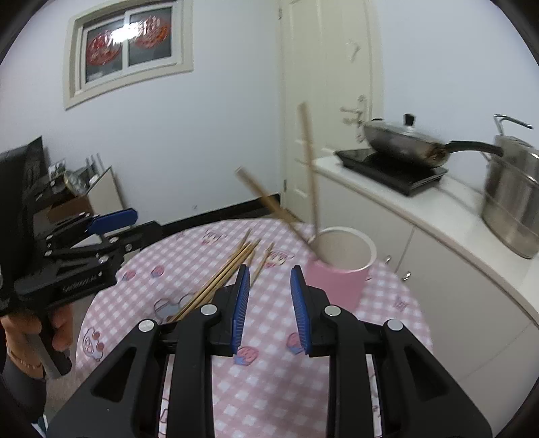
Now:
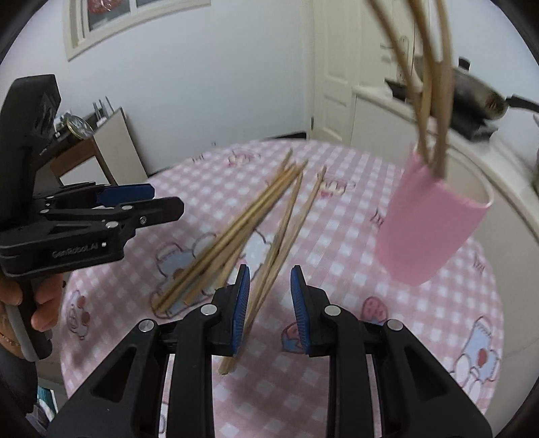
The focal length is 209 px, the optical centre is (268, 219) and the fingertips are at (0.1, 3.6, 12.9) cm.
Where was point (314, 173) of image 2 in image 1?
[264, 249]
